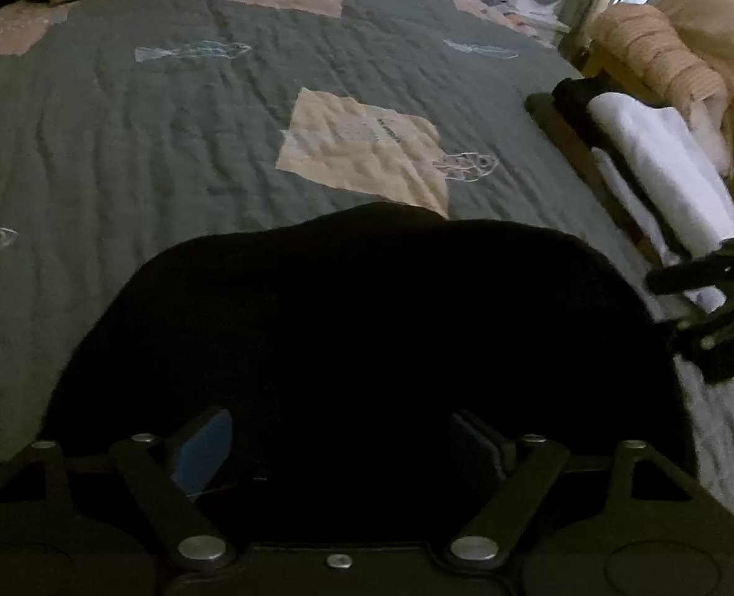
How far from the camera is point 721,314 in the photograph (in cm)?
16.3

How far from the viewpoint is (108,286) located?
1.077 feet

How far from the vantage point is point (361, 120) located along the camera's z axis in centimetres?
53.7

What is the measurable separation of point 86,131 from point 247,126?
0.189 metres

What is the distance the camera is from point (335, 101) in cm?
55.2

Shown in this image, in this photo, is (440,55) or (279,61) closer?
(279,61)

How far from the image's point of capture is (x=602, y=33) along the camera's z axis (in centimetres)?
109.0

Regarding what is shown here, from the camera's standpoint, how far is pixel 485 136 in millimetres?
585

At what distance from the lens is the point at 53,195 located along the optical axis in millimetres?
365

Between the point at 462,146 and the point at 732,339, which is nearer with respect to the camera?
the point at 732,339

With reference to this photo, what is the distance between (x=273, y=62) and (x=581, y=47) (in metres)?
1.253

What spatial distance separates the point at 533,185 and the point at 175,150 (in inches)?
16.71

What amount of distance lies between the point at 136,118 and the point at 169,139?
0.201 ft

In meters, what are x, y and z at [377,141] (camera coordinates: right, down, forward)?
(0.014, -0.184, 0.520)

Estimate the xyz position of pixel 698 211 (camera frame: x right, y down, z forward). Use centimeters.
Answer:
(42.0, -10.9, 46.5)

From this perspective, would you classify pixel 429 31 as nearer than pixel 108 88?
No

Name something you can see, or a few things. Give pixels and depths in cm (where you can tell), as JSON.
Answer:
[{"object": "garment", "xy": [359, 328]}, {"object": "grey quilted bed", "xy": [203, 129], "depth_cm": 46.5}]

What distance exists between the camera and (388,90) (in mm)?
599
